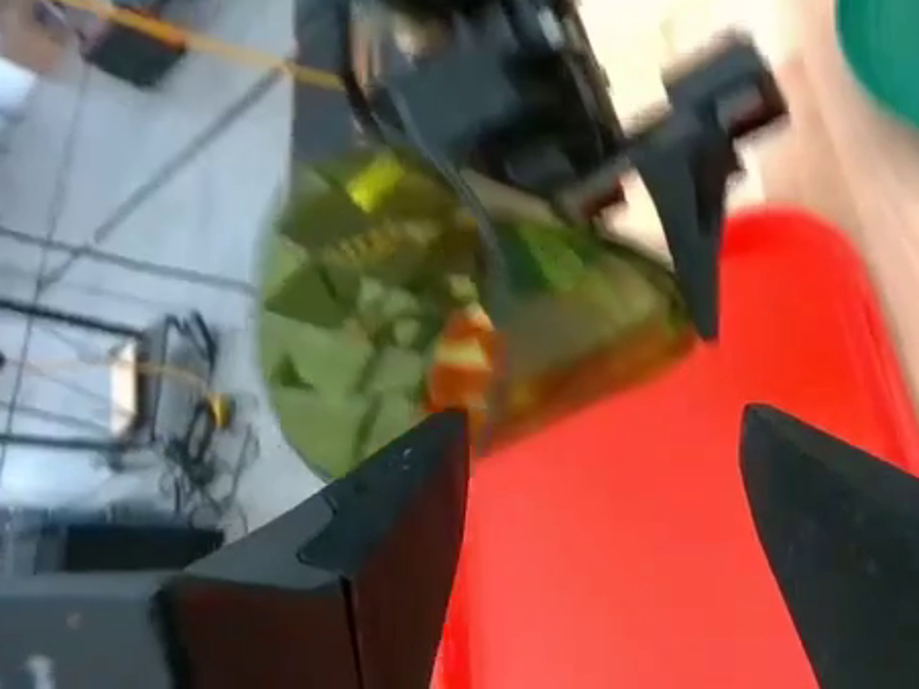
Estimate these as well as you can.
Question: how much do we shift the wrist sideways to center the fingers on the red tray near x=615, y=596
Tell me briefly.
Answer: Close to 1.4 in to the right.

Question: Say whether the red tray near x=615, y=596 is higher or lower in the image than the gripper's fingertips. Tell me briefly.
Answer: In the image, the red tray near x=615, y=596 appears lower than the gripper's fingertips.

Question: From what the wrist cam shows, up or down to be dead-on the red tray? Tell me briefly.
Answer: Down, in the camera frame.

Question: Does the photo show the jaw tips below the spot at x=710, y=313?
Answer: Yes.

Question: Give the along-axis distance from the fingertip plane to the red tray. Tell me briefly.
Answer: About 9.8 in.

